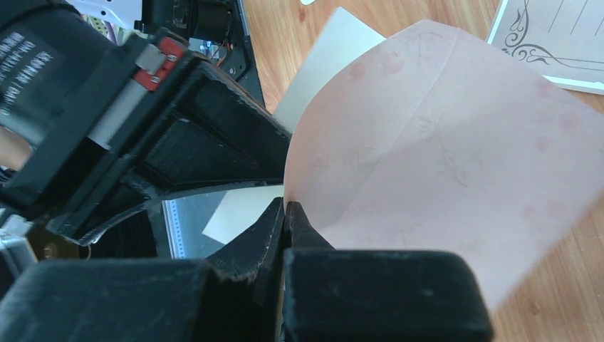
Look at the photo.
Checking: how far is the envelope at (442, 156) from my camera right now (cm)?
15.3 cm

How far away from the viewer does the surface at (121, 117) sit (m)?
0.113 m

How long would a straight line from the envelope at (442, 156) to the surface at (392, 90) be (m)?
0.044 m

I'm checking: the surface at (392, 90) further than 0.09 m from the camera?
yes

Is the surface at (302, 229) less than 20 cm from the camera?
yes

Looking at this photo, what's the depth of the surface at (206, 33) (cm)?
47.8 cm

